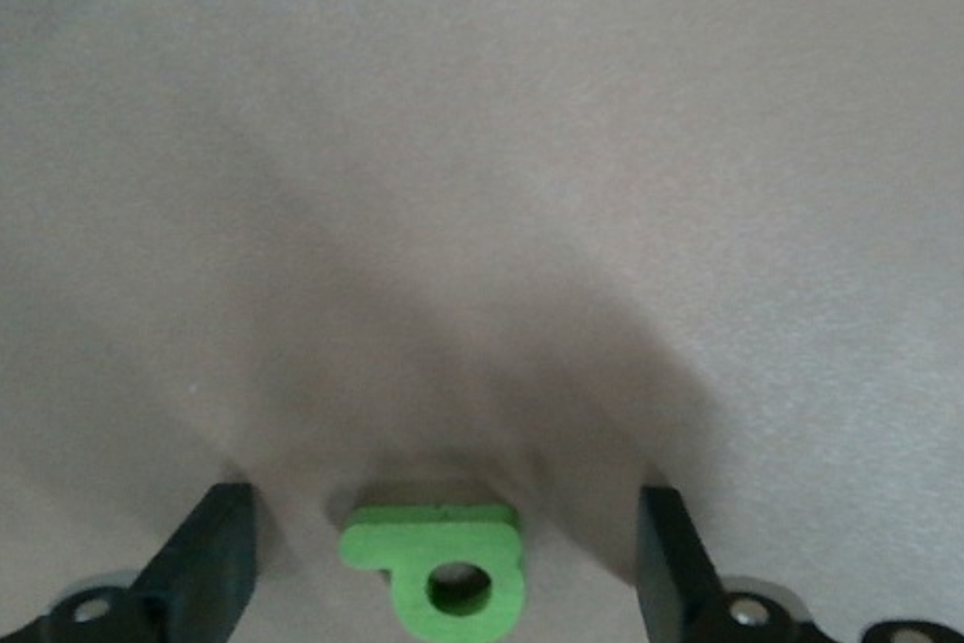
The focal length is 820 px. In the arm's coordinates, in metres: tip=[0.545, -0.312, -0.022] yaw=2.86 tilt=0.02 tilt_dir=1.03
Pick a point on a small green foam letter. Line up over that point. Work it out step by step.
Small green foam letter: at (437, 568)
Spot straight below the gripper: (442, 546)
Error right in the image ≈ 0.000 m
Error up in the image ≈ 0.004 m
Image right, in the arm's axes = (cos(yaw), sin(yaw)) = (cos(2.86), sin(2.86)) = (-0.961, 0.278)
Image up, in the arm's axes = (-sin(yaw), cos(yaw)) = (-0.278, -0.961)
Move = error right · image right + error up · image up = 0.000 · (-0.961, 0.278) + 0.004 · (-0.278, -0.961) = (-0.001, -0.004) m
Goal = tip + move = (0.545, -0.312) + (-0.001, -0.004) = (0.544, -0.316) m
Length of the move = √((-0.001)² + (-0.004)²) = 0.004 m
Lined up to begin with (within 0.02 m)? 0.004 < 0.02, so yes
